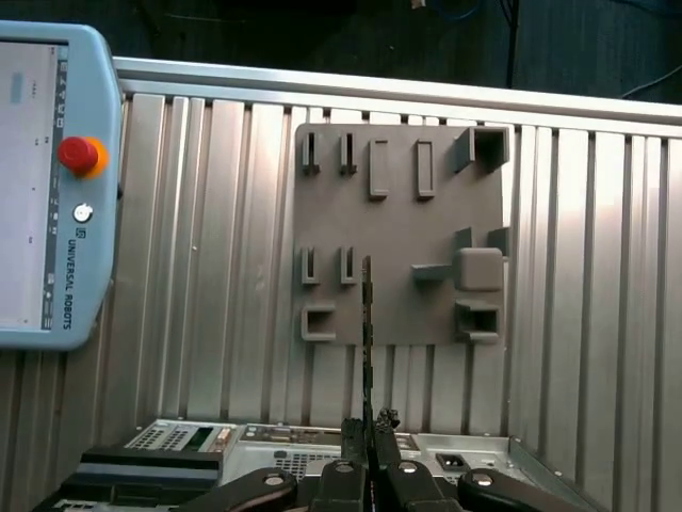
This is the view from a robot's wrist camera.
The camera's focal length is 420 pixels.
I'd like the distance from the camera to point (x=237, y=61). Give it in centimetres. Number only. 124.5
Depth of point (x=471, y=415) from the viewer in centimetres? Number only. 41.7
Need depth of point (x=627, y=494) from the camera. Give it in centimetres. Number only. 41.8
